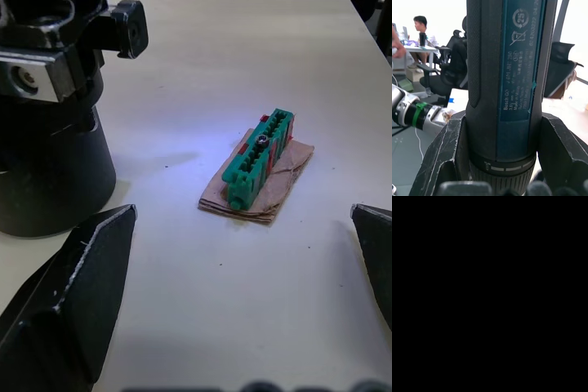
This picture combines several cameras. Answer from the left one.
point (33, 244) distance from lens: 4.3 inches
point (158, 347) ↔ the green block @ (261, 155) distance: 2.7 inches
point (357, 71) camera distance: 6.8 inches
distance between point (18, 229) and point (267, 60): 6.2 inches
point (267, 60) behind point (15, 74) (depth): 4.7 inches
